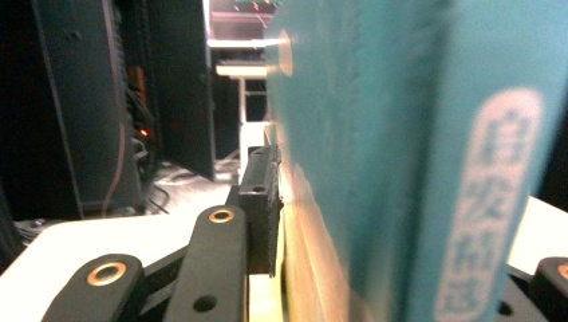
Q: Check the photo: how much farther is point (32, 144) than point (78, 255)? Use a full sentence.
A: Measured from the camera, point (32, 144) sits behind point (78, 255) by 758 millimetres.
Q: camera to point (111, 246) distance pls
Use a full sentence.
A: Point (111, 246) sits 371 millimetres from the camera.
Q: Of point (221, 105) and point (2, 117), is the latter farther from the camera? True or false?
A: false
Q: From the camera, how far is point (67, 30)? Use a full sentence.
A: The photo places point (67, 30) at a depth of 1121 millimetres.
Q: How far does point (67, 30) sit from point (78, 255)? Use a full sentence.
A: In the real scene, point (78, 255) and point (67, 30) are separated by 1152 millimetres, point to point.
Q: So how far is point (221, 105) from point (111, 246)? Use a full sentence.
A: The direct distance between point (221, 105) and point (111, 246) works out to 1601 millimetres.
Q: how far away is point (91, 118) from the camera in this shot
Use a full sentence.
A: The estimated depth of point (91, 118) from the camera is 1244 millimetres.
